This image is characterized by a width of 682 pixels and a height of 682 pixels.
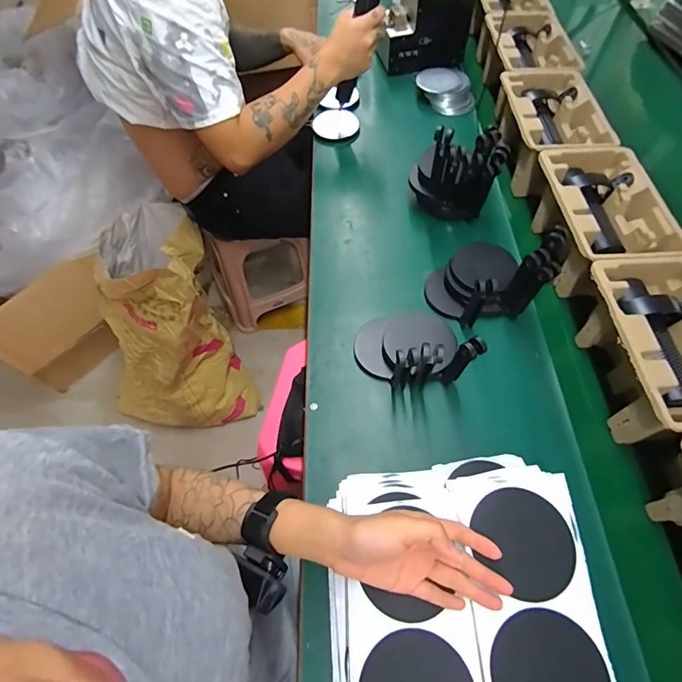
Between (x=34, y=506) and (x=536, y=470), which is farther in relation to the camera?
(x=536, y=470)

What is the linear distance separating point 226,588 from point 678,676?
1.608ft

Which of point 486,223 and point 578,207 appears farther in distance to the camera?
point 486,223

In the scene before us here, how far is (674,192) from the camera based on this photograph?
125.3 cm

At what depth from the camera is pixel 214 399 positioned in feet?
3.805

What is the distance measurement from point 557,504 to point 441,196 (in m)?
0.477

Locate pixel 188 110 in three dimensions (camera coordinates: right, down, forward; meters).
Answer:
(-0.252, -0.379, 0.645)

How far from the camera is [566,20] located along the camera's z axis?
134.1cm

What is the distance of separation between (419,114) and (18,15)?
49.20 inches

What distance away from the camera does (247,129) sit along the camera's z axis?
2.228 ft

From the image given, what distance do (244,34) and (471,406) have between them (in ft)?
3.062

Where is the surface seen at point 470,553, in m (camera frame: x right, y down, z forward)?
(0.121, 0.199, 0.366)

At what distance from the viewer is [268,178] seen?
92.6 cm

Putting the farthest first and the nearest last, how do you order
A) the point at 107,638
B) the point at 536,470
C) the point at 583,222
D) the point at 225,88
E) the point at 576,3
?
the point at 576,3
the point at 225,88
the point at 583,222
the point at 536,470
the point at 107,638

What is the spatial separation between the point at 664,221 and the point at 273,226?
78.6 cm

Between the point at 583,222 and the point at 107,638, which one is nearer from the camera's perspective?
the point at 107,638

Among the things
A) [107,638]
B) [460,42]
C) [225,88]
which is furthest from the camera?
[460,42]

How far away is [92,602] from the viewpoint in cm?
21.3

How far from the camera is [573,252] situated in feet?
1.881

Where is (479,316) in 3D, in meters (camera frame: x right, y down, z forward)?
(0.206, -0.036, 0.583)

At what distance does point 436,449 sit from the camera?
0.503 m

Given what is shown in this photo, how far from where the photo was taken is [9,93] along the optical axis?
1094mm

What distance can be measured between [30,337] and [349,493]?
1055 mm
